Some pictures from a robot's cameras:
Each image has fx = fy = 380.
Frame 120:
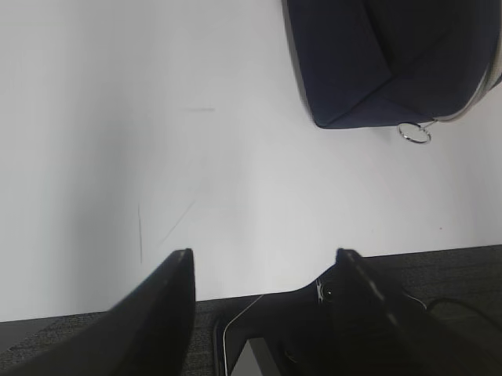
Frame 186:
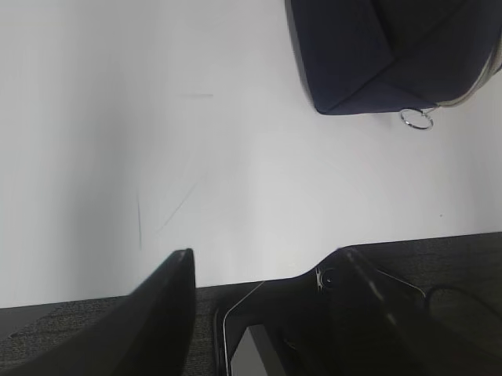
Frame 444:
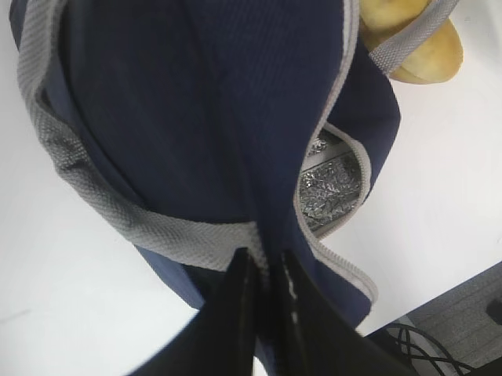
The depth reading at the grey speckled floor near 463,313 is one thousand three hundred twenty-two millimetres.
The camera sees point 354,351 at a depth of sixty-seven millimetres.
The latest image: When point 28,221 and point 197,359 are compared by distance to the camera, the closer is point 197,359.
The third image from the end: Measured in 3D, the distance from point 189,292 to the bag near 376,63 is two hundred thirty-five millimetres.
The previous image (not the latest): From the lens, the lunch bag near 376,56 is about two hundred eighty-two millimetres away.
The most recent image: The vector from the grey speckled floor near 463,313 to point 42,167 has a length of one thousand four hundred forty millimetres.
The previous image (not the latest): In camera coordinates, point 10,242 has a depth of three hundred thirty-six millimetres.
